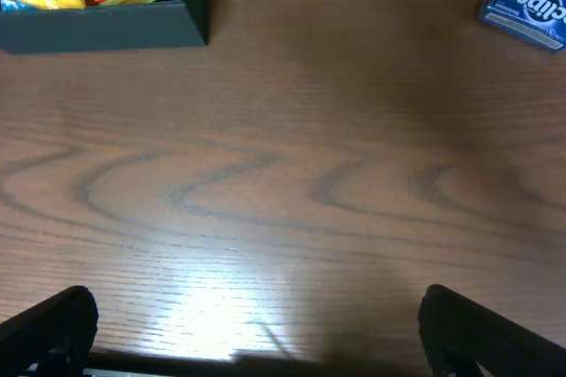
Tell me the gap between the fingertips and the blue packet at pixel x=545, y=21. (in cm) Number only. 35.6
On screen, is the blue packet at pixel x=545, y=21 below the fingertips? no
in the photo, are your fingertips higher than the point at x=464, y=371 yes
